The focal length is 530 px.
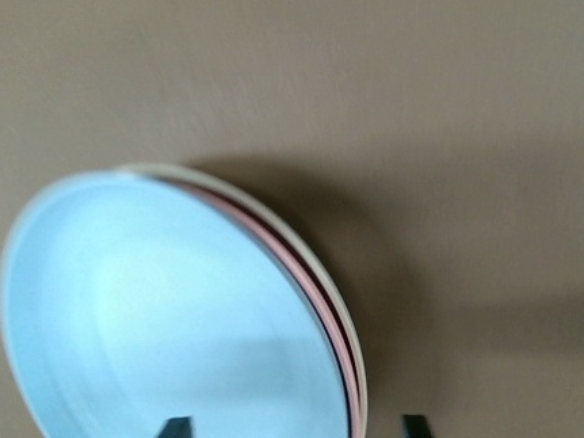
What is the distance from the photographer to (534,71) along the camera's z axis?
0.184 meters

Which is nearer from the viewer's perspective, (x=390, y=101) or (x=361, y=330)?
(x=390, y=101)

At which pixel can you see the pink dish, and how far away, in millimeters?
[352,425], 212 millimeters

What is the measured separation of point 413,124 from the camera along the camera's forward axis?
20.9 cm

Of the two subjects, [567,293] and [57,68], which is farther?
[57,68]

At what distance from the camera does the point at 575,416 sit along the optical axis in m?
0.200

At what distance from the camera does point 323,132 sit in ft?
0.750

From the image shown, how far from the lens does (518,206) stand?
196 millimetres

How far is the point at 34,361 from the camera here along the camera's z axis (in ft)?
0.880

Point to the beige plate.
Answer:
[316, 262]

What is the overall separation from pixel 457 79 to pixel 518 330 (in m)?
0.103

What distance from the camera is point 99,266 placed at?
258 mm

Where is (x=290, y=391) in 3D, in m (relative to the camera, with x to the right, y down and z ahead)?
(0.000, 0.078, 0.233)

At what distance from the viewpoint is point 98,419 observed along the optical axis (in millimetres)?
275

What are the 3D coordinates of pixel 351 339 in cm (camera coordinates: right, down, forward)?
(2.5, 5.0, 21.5)

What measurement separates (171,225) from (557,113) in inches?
6.38

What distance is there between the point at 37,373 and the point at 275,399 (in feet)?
0.409

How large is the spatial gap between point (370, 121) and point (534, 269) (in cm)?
8.8

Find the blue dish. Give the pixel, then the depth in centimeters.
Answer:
(165, 341), 26.2 centimeters
